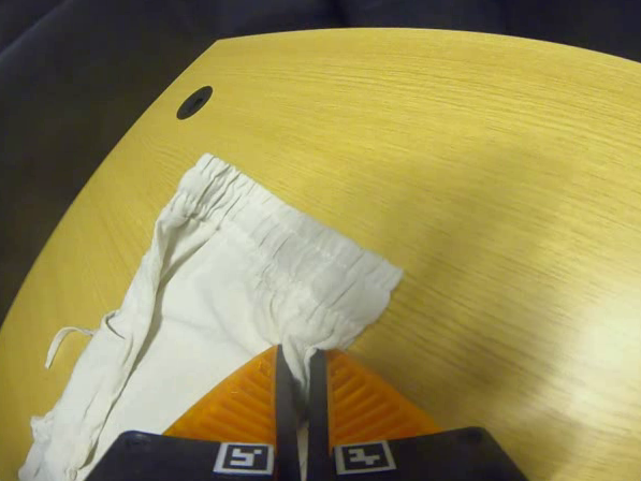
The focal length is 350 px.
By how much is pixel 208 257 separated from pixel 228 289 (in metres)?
0.031

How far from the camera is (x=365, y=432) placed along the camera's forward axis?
0.082 meters

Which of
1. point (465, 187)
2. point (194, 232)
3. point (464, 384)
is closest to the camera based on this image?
point (464, 384)

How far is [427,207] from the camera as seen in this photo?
155 mm

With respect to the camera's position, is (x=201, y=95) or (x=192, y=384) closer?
(x=192, y=384)

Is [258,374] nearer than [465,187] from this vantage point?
Yes

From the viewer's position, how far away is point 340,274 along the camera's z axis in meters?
0.152

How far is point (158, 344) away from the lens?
0.182 m

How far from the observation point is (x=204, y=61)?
1.330 feet

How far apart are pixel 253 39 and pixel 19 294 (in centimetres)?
55.8

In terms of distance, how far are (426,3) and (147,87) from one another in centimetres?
44.3

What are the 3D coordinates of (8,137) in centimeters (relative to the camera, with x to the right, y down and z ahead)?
(-38.7, -13.1, 27.5)

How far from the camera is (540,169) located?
135 millimetres

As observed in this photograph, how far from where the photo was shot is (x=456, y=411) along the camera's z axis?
0.106 meters

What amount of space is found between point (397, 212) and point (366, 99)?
103 millimetres

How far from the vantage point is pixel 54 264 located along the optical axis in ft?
1.112

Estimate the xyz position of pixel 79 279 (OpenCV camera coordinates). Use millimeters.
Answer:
(-239, 52, 283)

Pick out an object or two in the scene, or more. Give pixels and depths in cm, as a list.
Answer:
- gathered waistband (286, 238): 17.6 cm
- drawstring (52, 353): 25.3 cm
